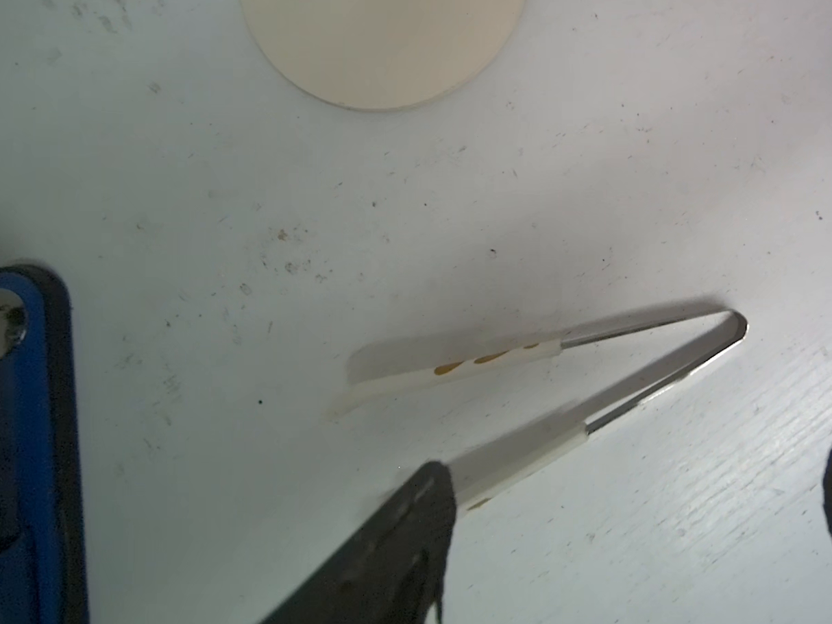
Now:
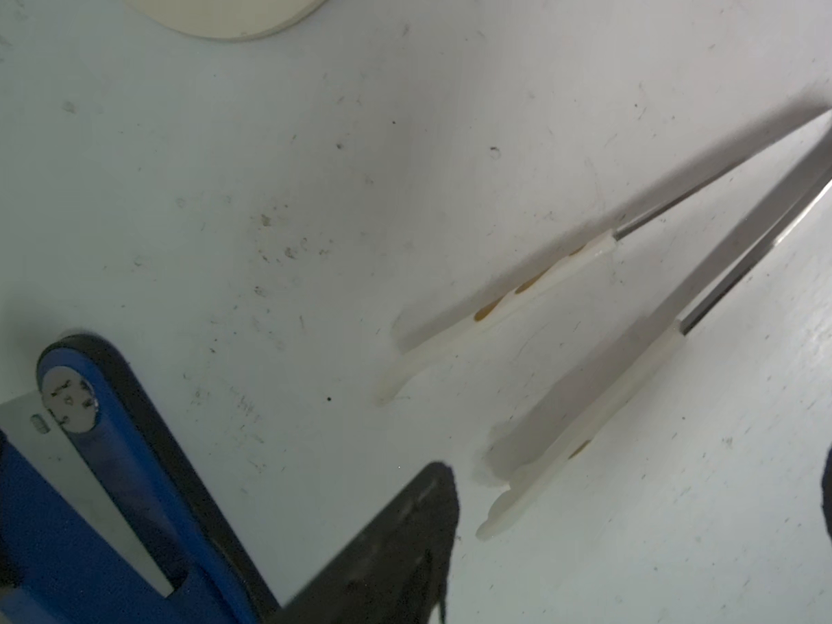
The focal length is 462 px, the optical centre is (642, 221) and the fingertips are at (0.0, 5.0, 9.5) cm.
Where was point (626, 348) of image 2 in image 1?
[537, 433]
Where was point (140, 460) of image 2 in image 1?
[25, 407]
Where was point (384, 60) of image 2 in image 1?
[437, 161]
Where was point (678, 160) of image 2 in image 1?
[620, 308]
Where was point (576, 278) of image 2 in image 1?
[521, 366]
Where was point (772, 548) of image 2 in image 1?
out of view
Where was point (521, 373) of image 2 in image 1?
[446, 430]
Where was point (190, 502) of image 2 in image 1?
[59, 465]
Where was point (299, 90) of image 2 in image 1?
[362, 154]
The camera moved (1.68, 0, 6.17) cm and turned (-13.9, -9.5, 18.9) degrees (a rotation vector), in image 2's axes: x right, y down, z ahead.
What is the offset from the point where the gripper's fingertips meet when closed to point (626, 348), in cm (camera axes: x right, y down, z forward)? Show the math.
Match in image 1: (537, 433)
Lens distortion: small, but non-square pixels can throw off triangulation
Estimated depth ~ 16.3 cm
Right of the camera ~ -0.6 cm
Down from the camera ~ 4.2 cm
From the fingertips = (right, down, depth) - fingertips = (-0.6, 4.2, 16.3) - (0.0, 5.0, 9.5) = (-0.6, -0.8, 6.8) cm
Between the fingers? no
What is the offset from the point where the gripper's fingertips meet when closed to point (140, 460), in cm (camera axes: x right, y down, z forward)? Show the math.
Match in image 1: (25, 407)
Lens distortion: small
Without the rotation = (25, 407) rotated by (13.9, 9.5, -18.9) degrees = (293, 400)
Shift in x = 293 - 140 = 153 px
Pixels from centre = 293 - 642 = -349 px
Depth = (focal length * move right - pixels from centre * move ahead) / shift = (462 * 1.68 - (-349) * 6.17) / 153 = (776.16 - (-2153.33)) / 153 = 2929.49 / 153 = 19.1 cm
Right of the camera ~ -20.9 cm
Down from the camera ~ 9.3 cm
From the fingertips = (right, down, depth) - fingertips = (-20.9, 9.3, 19.1) - (0.0, 5.0, 9.5) = (-20.9, 4.3, 9.6) cm
Between the fingers? no
